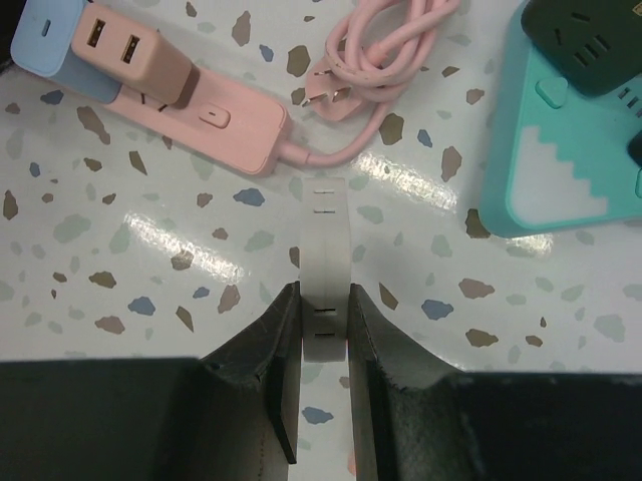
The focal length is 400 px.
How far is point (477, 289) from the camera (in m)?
0.24
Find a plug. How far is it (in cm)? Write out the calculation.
Pixel: (116, 44)
Edges: (119, 79), (146, 26)
Apparent span = sqrt((146 - 119)^2 + (79 - 26)^2) = 59 px
Physical span ≈ 2.6 cm
Distance = focal length * physical span / apparent span = 400 * 2.6 / 59 = 17.6 cm
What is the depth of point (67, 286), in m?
0.26
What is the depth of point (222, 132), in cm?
21.9
